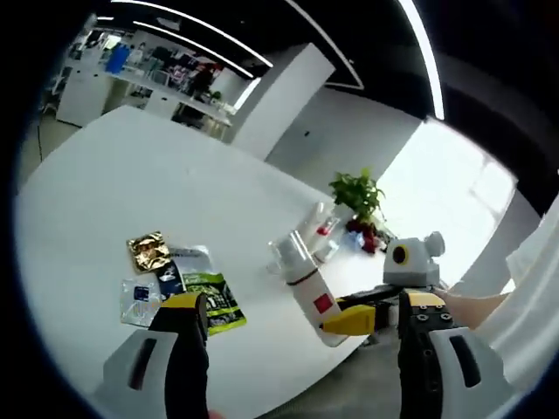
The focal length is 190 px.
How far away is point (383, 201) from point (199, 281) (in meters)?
2.430

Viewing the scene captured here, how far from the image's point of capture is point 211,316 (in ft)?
0.672

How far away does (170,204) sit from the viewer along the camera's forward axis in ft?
1.057

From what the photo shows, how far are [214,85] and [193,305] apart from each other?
6637mm

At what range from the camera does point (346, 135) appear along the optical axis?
271.6 cm

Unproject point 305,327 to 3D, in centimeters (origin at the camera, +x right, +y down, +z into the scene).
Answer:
(1.3, 20.7, 29.5)

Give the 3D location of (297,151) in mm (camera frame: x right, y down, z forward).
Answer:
(-9, -1171, 3262)

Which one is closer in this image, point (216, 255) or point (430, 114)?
point (216, 255)

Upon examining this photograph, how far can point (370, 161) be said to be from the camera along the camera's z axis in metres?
2.433

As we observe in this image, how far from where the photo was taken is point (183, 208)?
13.61 inches

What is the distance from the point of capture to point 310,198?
1.253m

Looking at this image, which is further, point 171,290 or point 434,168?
point 434,168

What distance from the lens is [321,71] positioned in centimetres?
227.2

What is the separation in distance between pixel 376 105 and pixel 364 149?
89.5cm

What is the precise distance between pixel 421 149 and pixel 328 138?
1525 millimetres

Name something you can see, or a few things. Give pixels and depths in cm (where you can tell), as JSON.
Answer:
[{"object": "potted plant", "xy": [358, 192], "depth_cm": 104.0}, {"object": "white table", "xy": [131, 174]}]

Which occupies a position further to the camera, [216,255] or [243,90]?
[243,90]

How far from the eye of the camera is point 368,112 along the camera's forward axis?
8.336 feet
